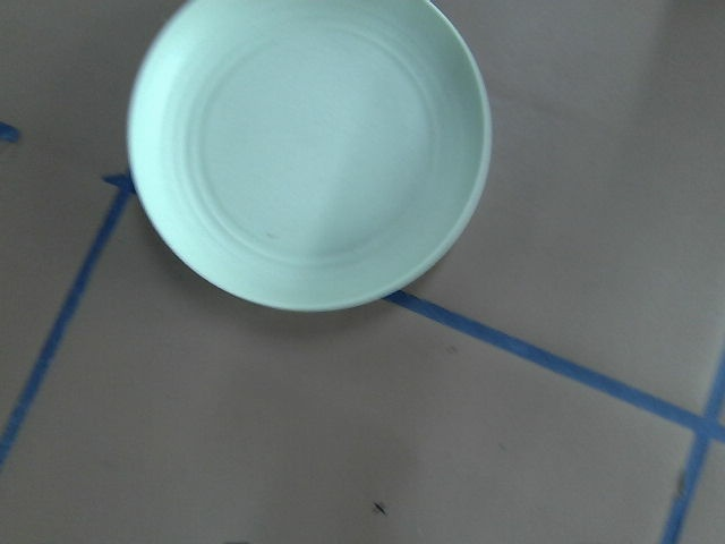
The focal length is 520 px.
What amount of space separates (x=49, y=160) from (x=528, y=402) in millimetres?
361

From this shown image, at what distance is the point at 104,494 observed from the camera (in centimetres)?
33.7

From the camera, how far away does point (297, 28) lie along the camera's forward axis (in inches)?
13.82

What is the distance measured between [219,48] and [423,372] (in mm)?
253

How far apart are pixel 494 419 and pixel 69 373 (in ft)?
0.92

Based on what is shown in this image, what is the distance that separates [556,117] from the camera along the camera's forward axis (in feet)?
1.15

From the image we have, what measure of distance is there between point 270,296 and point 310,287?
2.6 centimetres

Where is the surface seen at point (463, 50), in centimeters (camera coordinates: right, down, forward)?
(6.4, -13.8, 32.8)

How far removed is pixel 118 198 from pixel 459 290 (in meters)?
0.24

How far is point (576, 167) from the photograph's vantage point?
34.9cm

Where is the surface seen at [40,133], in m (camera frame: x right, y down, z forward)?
(-0.223, -0.095, 0.360)

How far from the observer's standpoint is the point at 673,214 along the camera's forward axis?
34.5 centimetres

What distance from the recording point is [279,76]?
350 millimetres

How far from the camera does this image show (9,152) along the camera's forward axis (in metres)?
0.36

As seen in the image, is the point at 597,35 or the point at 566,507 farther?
the point at 597,35

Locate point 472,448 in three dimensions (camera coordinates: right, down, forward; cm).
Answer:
(7.1, 11.4, 33.5)

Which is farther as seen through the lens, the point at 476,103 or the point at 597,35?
the point at 597,35

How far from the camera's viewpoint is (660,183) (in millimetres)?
347

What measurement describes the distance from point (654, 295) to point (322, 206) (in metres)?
0.22

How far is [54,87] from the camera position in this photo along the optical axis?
0.36m

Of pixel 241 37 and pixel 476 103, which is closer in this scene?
pixel 476 103
